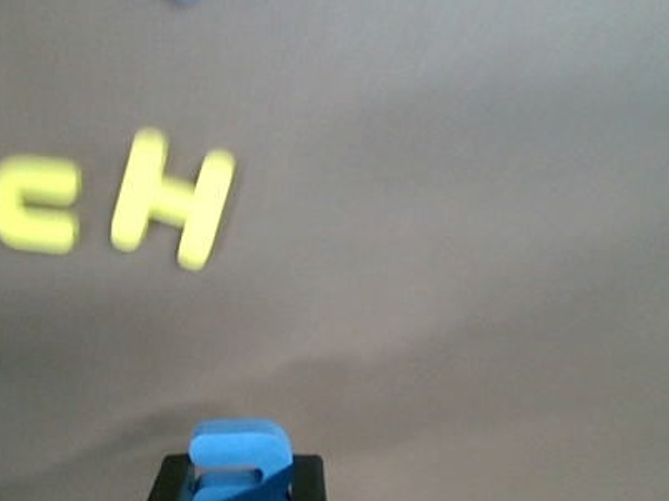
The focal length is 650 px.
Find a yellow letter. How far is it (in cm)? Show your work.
Position in the image: (150, 195)
Opposite edges: (122, 185), (221, 213)
Size in the image = sqrt((221 - 122)**2 + (213 - 185)**2) = 103 px
Actual size ~ 3.0 cm
Depth = focal length * actual size / size in the image = 650 * 3.0 / 103 = 18.9 cm
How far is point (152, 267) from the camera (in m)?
0.199
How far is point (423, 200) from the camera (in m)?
0.200
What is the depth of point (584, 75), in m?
0.195
